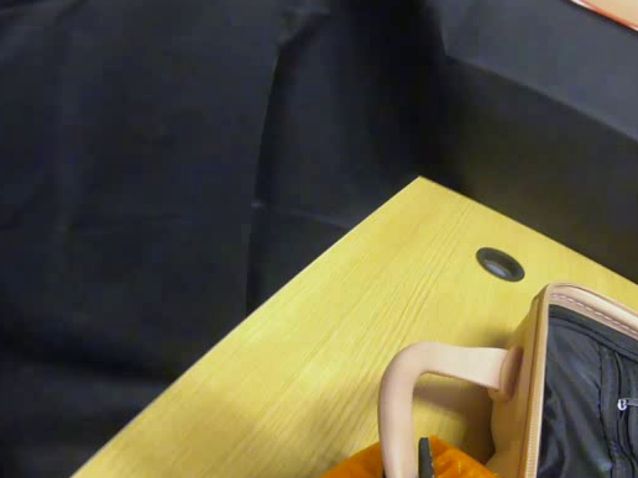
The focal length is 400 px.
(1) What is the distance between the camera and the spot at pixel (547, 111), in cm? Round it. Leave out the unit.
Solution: 33
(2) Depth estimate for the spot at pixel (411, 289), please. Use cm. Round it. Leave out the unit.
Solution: 28
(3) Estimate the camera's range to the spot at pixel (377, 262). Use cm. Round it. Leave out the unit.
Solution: 30
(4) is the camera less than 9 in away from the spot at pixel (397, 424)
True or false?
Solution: True
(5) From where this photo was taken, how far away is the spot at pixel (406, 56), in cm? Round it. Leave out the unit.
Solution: 37
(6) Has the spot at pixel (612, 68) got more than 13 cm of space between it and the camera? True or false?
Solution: True
